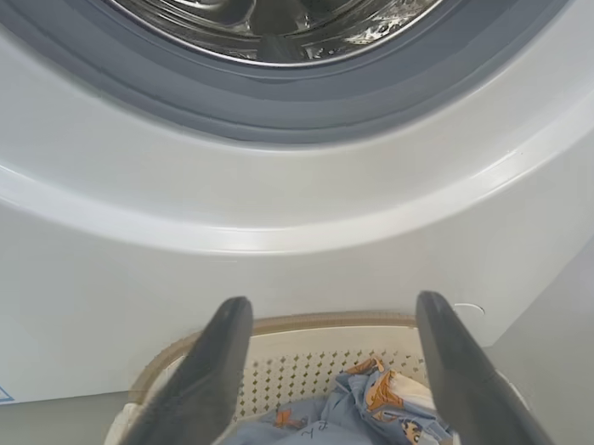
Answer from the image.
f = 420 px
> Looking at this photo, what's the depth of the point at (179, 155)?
Roughly 24.5 cm.
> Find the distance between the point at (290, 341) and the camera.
Roughly 35.4 cm.
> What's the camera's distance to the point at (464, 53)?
Roughly 23.4 cm.
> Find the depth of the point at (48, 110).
Roughly 21.4 cm.
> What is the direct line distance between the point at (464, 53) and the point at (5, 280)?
Roughly 30.5 cm.
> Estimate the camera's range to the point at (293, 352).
Roughly 36.4 cm.
